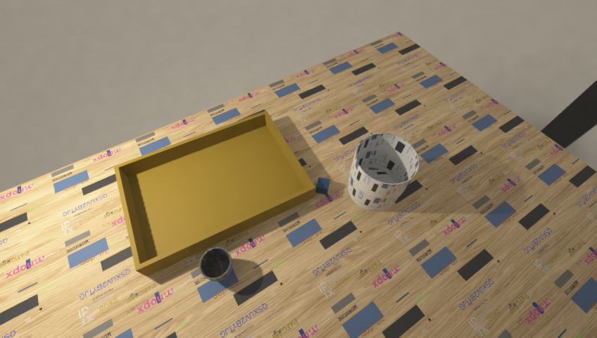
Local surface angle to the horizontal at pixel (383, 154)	88 deg
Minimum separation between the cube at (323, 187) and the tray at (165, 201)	7 mm
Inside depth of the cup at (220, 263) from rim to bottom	38 mm
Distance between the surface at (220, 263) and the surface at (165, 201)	159 mm
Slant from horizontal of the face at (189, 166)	0 deg
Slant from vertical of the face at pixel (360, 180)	1 deg
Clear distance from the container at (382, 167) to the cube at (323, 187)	33 mm
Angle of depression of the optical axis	57 deg
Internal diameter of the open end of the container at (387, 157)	96 mm
